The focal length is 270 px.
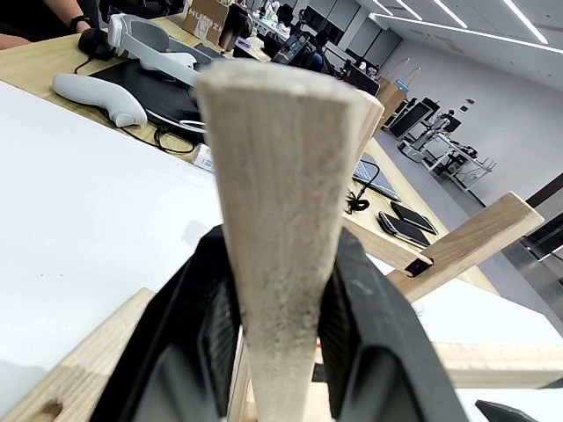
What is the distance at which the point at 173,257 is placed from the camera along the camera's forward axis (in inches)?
11.24

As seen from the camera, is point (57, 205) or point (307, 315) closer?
point (307, 315)

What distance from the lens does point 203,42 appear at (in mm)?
1056

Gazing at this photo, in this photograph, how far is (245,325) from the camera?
0.235 feet

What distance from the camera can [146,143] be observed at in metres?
0.400

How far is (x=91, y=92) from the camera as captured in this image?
38.0cm

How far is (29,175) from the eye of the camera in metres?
0.267

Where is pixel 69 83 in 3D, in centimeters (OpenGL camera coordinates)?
(-29.6, 18.8, -37.4)

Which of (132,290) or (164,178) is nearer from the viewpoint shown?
(132,290)

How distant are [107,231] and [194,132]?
0.834 feet

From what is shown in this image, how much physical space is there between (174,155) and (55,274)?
0.837 feet

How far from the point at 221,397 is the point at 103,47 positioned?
66.6cm

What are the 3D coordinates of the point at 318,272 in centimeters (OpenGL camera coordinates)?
(0.9, -1.3, -6.1)

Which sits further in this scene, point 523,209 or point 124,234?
point 124,234

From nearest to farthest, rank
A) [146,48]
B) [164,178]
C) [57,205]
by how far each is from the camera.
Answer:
[57,205] → [164,178] → [146,48]

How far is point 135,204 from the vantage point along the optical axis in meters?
0.309

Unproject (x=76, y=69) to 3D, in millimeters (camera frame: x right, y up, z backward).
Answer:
(-345, 251, -450)

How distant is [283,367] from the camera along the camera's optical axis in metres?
0.085

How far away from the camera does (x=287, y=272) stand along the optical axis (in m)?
0.061

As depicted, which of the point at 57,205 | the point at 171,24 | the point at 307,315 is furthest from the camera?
the point at 171,24

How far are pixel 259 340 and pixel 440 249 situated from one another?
0.819 feet
